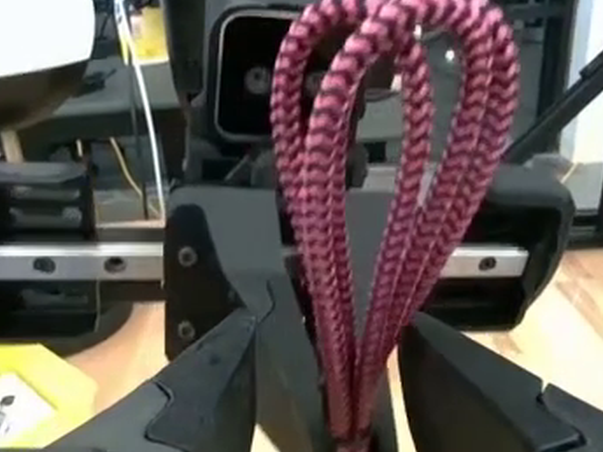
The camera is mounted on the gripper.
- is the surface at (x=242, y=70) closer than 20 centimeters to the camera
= yes
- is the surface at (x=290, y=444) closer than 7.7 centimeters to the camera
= no
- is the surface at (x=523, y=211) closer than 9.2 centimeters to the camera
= no
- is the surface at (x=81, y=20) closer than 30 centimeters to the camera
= no
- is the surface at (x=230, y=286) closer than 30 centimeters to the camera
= yes
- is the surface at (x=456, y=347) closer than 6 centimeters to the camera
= no
